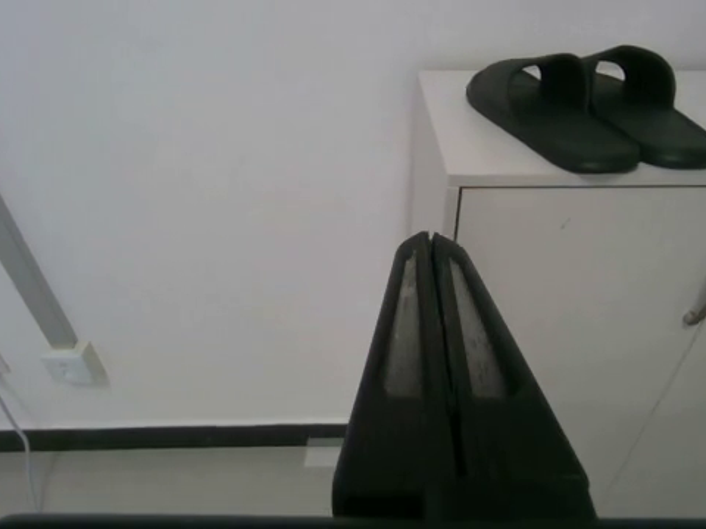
Roughly how much farther back than the point at (69, 182) is the point at (208, 432)? A rough figure will do.
Around 256 mm
Roughly how much farther back than the point at (702, 216) is the point at (66, 240)? A rough figure will do.
Around 298 mm
Depth estimate for the point at (316, 210), please. A rough figure will do.
Around 575 mm
farther from camera: the point at (381, 222) or the point at (115, 463)?
The point at (115, 463)
